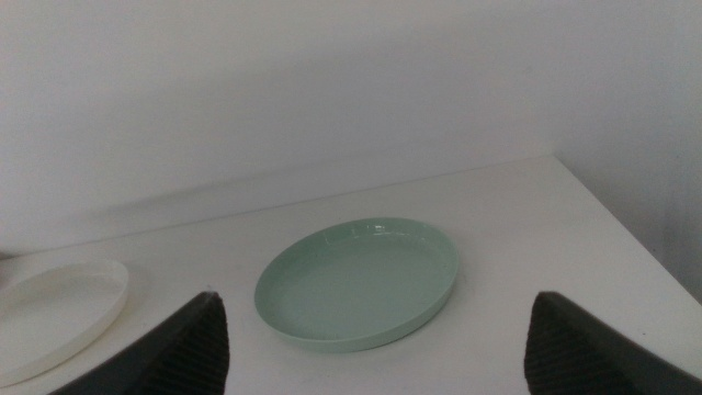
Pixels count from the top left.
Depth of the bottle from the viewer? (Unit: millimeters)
No bottle in this image
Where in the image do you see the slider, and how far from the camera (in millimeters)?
Not in the image
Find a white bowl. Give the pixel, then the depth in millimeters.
(x=55, y=307), 537 millimeters
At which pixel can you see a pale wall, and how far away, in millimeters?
(x=328, y=89), 592 millimeters
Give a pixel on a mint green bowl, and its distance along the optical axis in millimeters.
(x=357, y=282), 456 millimeters
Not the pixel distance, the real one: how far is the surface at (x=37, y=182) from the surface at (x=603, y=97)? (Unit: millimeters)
715 millimeters
